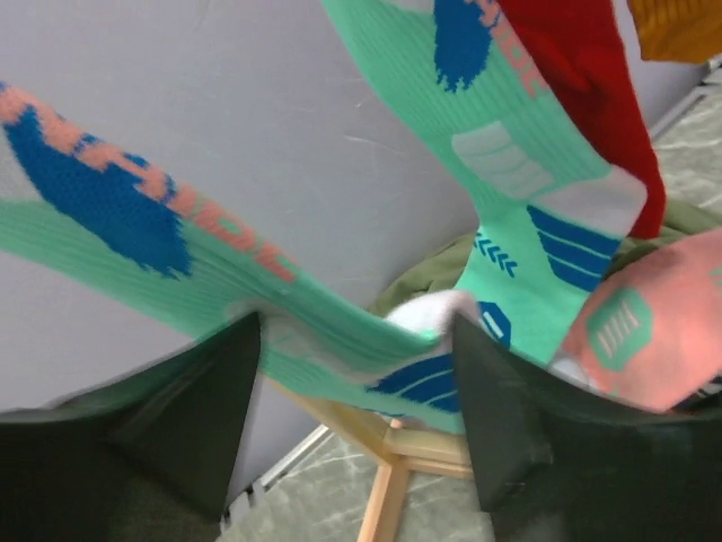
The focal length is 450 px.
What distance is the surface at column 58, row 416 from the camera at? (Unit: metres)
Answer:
0.061 metres
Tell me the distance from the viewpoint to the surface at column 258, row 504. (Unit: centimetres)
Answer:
37.8 centimetres
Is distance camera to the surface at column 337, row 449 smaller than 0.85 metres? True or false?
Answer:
true
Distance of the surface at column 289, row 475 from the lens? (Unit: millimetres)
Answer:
382 millimetres
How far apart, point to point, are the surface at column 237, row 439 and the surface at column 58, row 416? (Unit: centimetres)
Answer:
6.4 centimetres
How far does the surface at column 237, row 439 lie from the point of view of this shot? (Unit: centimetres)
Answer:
11.9 centimetres
